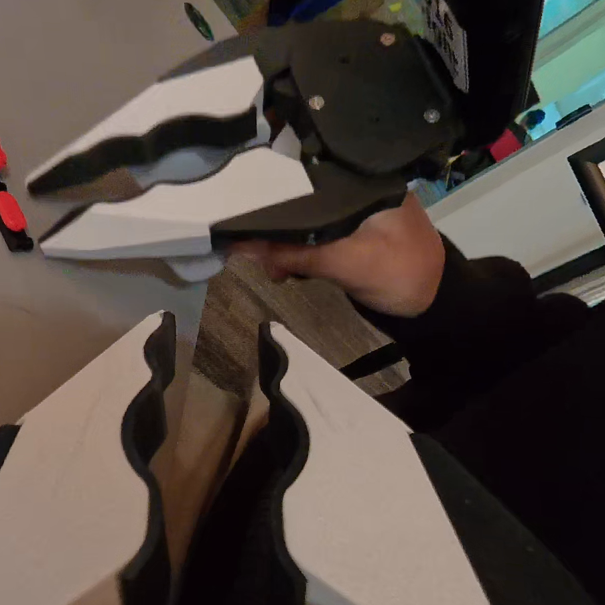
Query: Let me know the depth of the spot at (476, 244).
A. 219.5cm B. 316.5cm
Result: B
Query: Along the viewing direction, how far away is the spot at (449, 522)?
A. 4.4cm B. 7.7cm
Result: B
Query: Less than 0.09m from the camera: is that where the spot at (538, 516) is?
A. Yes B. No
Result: B
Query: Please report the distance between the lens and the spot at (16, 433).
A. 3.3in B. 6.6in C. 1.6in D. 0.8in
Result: A
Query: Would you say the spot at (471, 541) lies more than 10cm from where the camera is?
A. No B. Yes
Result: A
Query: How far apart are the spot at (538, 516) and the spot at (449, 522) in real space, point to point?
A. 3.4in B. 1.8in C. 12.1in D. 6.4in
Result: D
